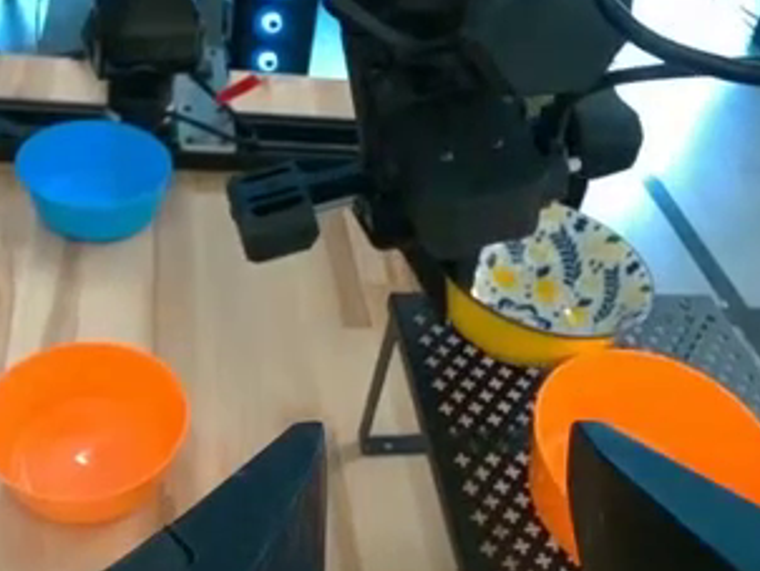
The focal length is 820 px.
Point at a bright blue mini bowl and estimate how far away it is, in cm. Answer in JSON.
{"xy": [94, 169], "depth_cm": 69.5}
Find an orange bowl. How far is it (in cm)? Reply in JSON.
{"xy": [81, 411], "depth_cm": 52.8}
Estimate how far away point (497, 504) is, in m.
0.384
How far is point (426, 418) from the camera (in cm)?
41.4
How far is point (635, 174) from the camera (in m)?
2.719
